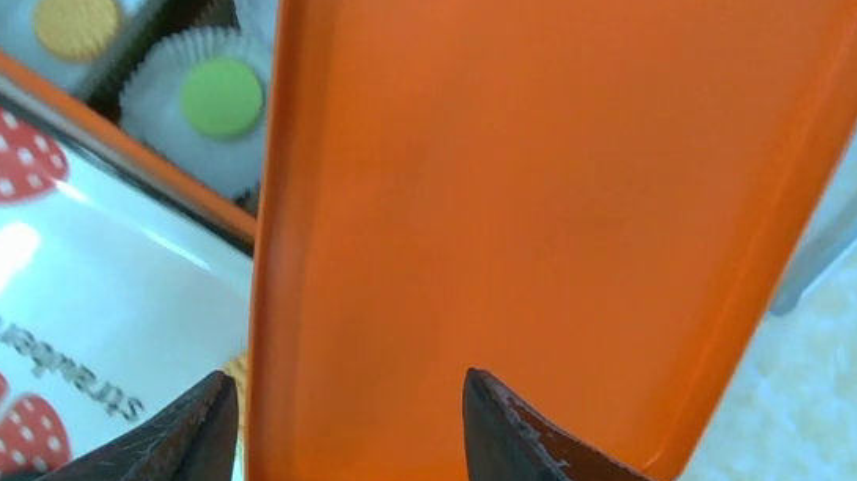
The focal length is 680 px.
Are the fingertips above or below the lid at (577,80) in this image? below
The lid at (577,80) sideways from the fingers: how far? 7 cm right
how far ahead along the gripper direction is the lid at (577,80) 11 cm
